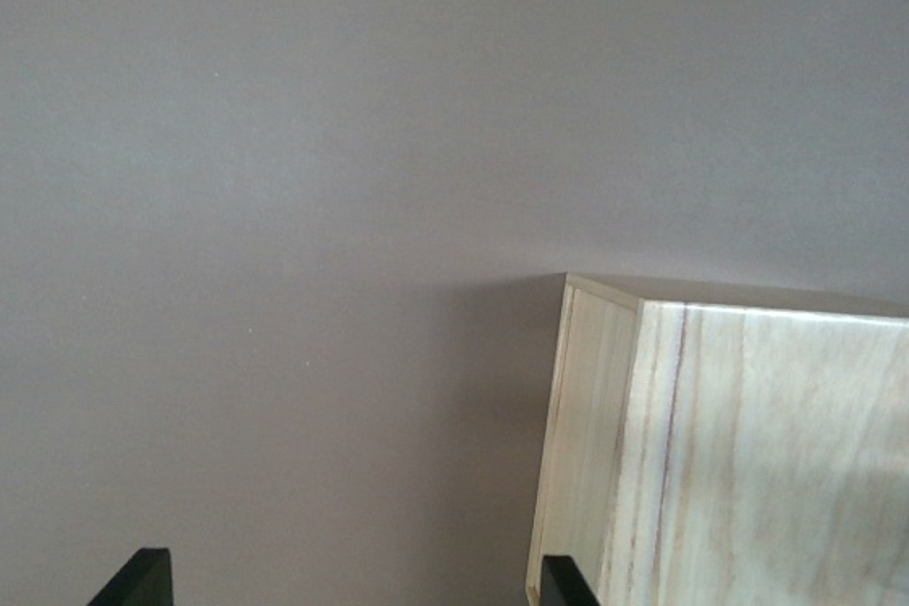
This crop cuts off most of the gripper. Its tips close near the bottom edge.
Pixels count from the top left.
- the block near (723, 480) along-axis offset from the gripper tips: 26 centimeters
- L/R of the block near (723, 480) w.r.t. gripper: right
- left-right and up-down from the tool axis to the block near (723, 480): right: 24 centimeters; down: 5 centimeters
